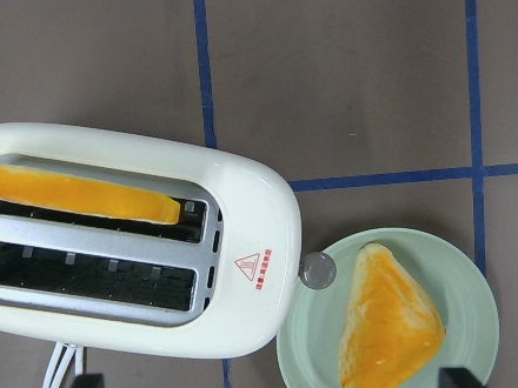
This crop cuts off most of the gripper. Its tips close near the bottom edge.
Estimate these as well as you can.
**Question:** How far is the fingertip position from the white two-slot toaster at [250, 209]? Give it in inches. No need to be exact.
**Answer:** approximately 7in

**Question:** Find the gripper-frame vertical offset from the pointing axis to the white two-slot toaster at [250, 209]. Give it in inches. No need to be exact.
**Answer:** up 1in

